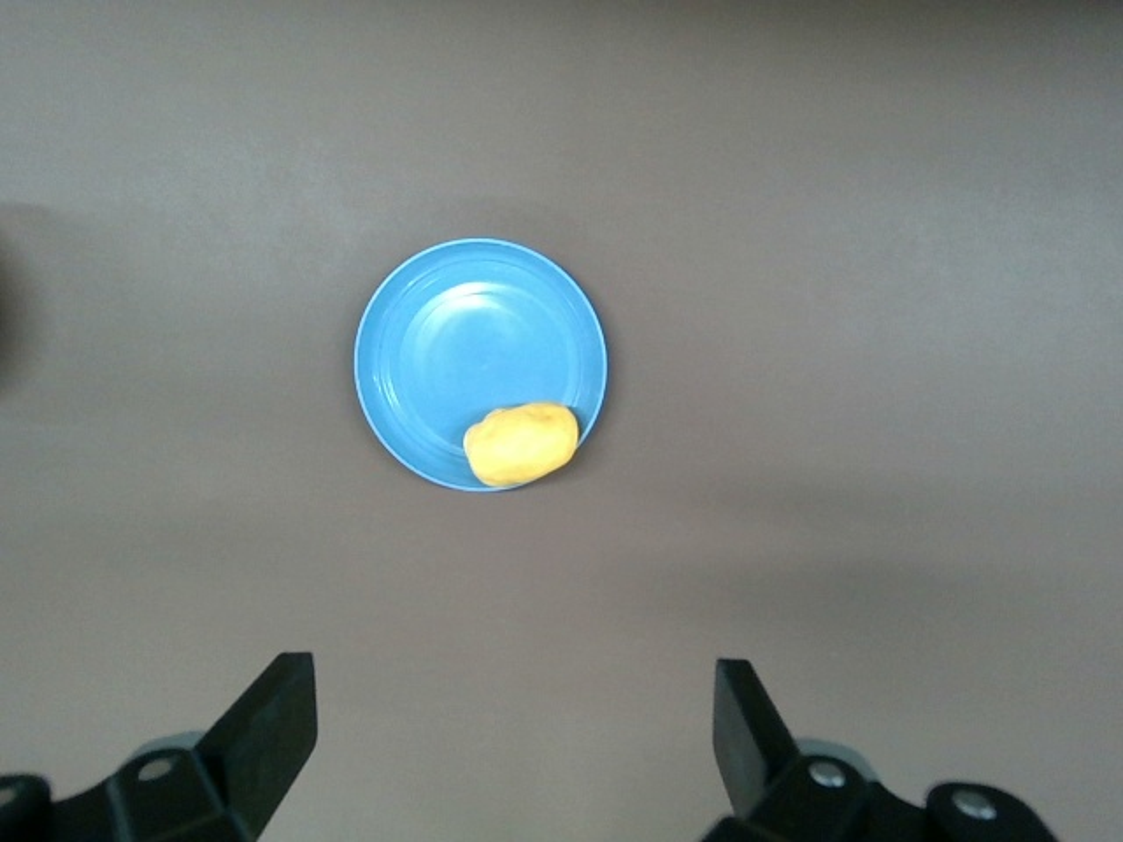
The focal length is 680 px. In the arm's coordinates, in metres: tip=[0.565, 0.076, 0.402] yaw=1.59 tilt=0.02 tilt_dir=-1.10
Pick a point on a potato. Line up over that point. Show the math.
Potato: at (522, 444)
Spot straight below the gripper: (554, 444)
Offset right in the picture ≈ -0.024 m
Offset up in the picture ≈ 0.000 m
Picture right, in the arm's axes = (cos(yaw), sin(yaw)) = (cos(1.59), sin(1.59)) = (-0.019, 1.000)
Picture up, in the arm's axes = (-sin(yaw), cos(yaw)) = (-1.000, -0.019)
Move = offset right · picture right + offset up · picture up = -0.024 · (-0.019, 1.000) + 0.000 · (-1.000, -0.019) = (0.000, -0.024) m
Goal = tip + move = (0.565, 0.076) + (0.000, -0.024) = (0.565, 0.052) m
Distance to move = √(0.000² + (-0.024)²) = 0.024 m
Lined up before moving (within 0.02 m)? 0.024 ≥ 0.02, so no
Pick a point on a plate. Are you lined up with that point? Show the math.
Plate: at (458, 351)
Spot straight below the gripper: (554, 444)
Offset right in the picture ≈ -0.078 m
Offset up in the picture ≈ 0.071 m
Picture right, in the arm's axes = (cos(yaw), sin(yaw)) = (cos(1.59), sin(1.59)) = (-0.019, 1.000)
Picture up, in the arm's axes = (-sin(yaw), cos(yaw)) = (-1.000, -0.019)
Move = offset right · picture right + offset up · picture up = -0.078 · (-0.019, 1.000) + 0.071 · (-1.000, -0.019) = (-0.070, -0.079) m
Goal = tip + move = (0.565, 0.076) + (-0.070, -0.079) = (0.495, -0.003) m
Distance to move = √((-0.070)² + (-0.079)²) = 0.106 m
Lined up (within 0.02 m)? 0.106 ≥ 0.02, so no
